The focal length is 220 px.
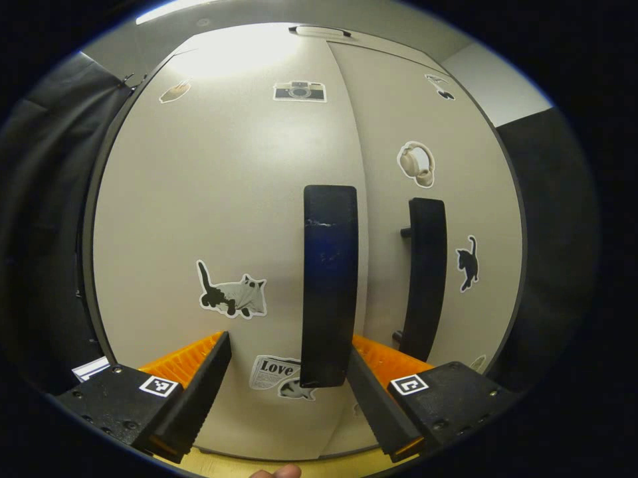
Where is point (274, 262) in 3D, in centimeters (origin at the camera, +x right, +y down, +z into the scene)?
(-3.3, 2.0, 15.2)

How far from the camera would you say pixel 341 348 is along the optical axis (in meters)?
0.113

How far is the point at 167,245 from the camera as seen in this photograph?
0.464ft

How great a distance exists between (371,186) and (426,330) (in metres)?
0.139

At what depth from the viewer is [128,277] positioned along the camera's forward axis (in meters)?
0.132

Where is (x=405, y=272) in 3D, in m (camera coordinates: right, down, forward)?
(0.077, 0.032, 0.173)

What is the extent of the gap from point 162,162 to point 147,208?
53mm

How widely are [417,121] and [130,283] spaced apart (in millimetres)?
366

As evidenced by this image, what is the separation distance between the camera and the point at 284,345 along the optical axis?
14.6 centimetres

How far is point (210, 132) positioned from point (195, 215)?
0.094 m

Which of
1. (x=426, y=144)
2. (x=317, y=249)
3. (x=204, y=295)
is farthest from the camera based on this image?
(x=426, y=144)

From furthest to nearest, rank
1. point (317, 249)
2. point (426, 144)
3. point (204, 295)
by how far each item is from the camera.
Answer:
1. point (426, 144)
2. point (204, 295)
3. point (317, 249)

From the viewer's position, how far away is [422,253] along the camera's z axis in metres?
0.131

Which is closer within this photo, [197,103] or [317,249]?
[317,249]

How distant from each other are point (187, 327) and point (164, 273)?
0.182ft

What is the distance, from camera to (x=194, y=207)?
0.148m

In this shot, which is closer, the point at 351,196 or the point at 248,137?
the point at 351,196

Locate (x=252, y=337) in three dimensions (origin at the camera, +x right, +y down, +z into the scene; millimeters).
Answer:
(-49, 88, 144)

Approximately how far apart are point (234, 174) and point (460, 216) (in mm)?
225

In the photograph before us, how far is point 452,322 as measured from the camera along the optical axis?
17.6 cm

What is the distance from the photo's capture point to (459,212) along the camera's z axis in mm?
189

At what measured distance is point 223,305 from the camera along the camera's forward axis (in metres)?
0.144
